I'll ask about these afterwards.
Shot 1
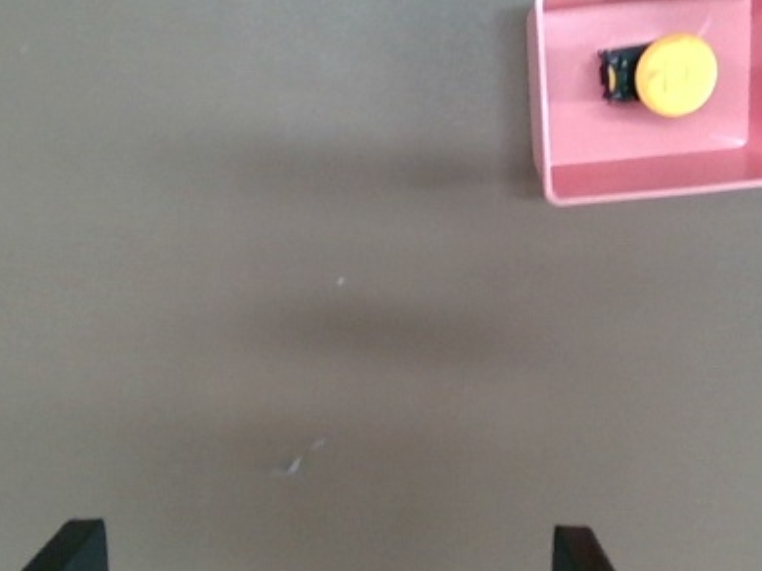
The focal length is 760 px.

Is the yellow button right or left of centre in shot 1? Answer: Right
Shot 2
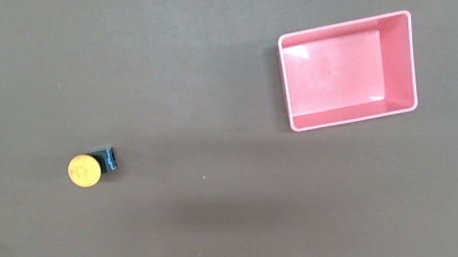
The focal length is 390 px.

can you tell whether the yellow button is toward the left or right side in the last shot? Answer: Left
